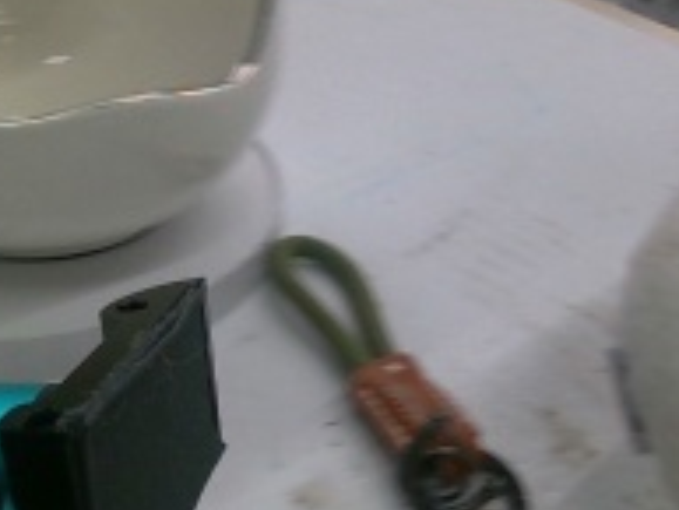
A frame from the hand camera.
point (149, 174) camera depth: 19.5 centimetres
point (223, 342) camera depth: 22.3 centimetres
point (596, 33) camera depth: 53.5 centimetres
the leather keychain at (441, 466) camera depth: 18.0 centimetres
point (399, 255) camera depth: 27.3 centimetres
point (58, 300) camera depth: 21.0 centimetres
